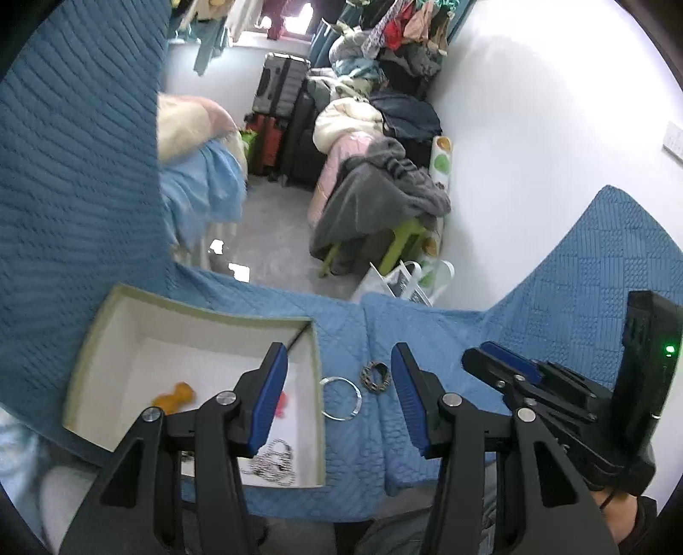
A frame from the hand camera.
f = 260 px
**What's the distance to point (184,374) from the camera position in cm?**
about 28.4cm

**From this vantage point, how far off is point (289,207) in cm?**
about 146.5cm

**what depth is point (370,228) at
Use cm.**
about 84.2cm

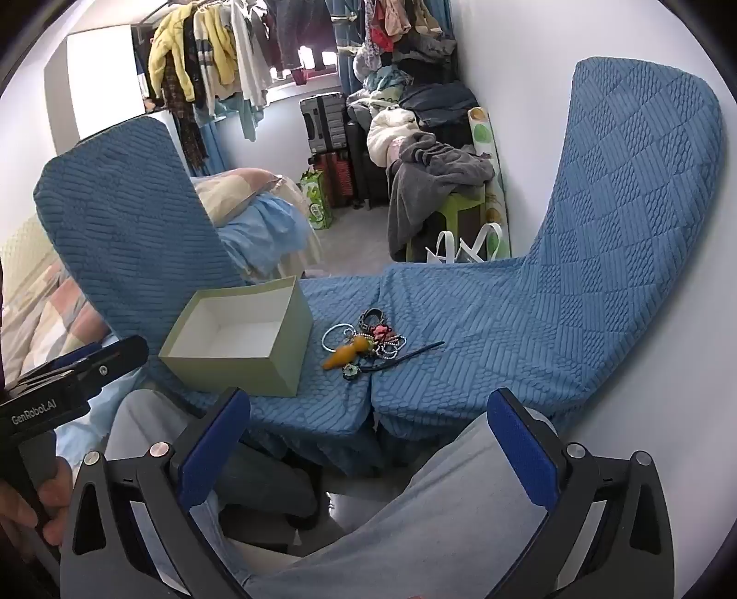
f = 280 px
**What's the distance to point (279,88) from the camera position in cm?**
about 171.5cm

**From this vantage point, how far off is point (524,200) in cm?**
about 78.9cm

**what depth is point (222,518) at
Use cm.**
about 58.5cm

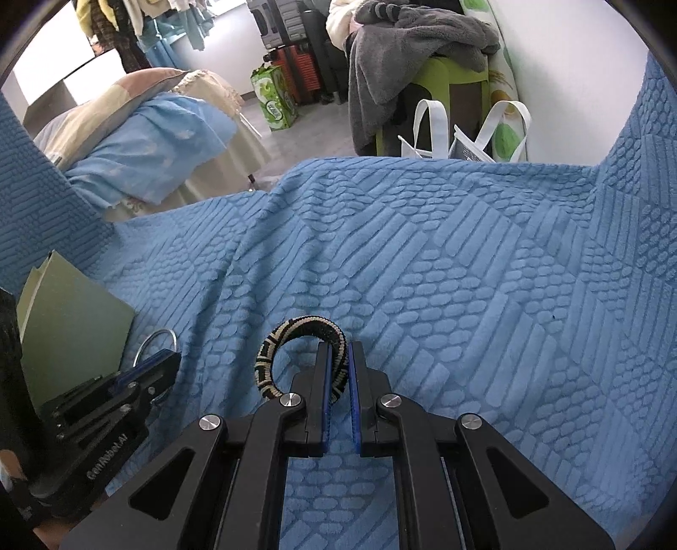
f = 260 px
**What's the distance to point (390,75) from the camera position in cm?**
about 40.0cm

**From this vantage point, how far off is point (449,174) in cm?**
about 20.0cm

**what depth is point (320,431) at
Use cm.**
about 6.9cm

